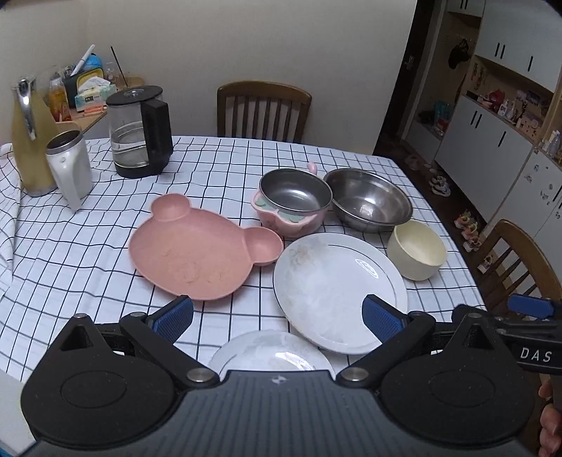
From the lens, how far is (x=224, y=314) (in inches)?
13.22

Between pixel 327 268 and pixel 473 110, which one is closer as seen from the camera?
pixel 327 268

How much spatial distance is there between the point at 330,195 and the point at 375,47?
3.628ft

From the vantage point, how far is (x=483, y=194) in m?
1.727

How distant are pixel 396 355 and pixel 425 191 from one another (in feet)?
8.449

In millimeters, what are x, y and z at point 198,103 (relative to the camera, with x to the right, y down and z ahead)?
(-406, -662, 1179)

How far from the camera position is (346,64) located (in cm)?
108.3

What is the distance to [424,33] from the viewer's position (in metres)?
2.016

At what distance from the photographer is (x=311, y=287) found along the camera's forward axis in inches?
15.22

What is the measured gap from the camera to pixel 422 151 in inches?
102.40

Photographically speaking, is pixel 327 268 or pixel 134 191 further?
pixel 134 191

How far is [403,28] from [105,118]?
55.94 inches

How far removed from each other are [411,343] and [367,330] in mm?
304

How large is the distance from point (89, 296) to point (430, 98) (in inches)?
136.36

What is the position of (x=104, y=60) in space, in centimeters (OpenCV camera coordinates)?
(-88.8, -88.5, 89.6)

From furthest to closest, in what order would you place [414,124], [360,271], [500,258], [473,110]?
[414,124] → [473,110] → [500,258] → [360,271]

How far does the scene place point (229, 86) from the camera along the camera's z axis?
1073 mm

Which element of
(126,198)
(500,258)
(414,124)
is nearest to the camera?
(126,198)

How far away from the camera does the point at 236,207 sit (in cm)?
49.0

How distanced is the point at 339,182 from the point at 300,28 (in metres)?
0.932

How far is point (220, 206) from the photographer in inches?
19.21

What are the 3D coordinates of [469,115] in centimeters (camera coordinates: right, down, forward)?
(177.6, -110.1, 177.3)

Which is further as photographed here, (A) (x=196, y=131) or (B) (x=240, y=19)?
(A) (x=196, y=131)
